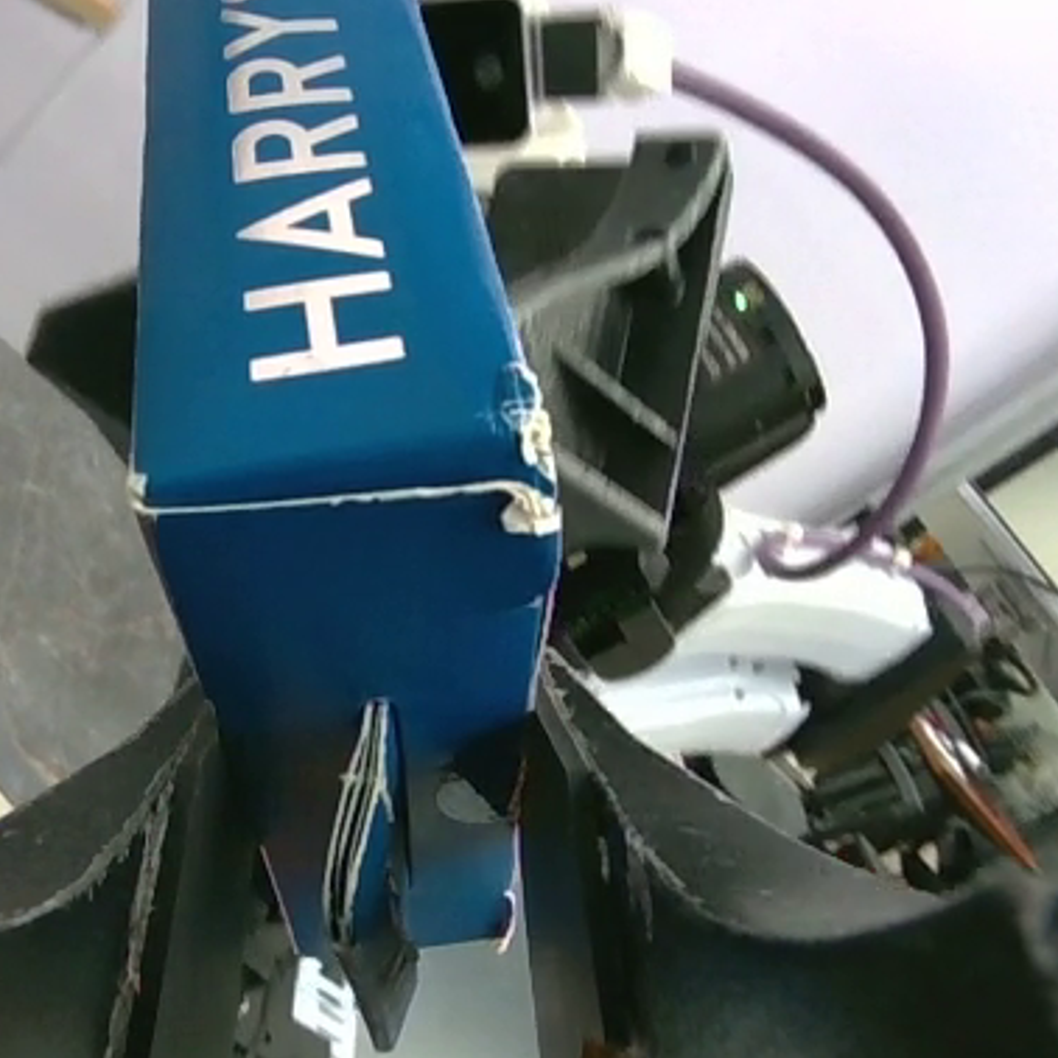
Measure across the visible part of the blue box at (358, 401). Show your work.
True size ≈ 3.5 cm
Edge pixels: (135, 401), (538, 401)
Size in the image = 538 - 135 = 403 px
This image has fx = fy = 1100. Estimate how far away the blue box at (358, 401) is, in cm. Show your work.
Distance = focal length · true size / size in the image = 1100 · 3.5 / 403 = 9.6 cm
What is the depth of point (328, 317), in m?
0.099
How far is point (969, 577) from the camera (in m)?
0.967
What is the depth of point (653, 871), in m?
0.075
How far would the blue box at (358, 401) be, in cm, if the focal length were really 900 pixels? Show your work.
Distance = focal length · true size / size in the image = 900 · 3.5 / 403 = 7.8 cm
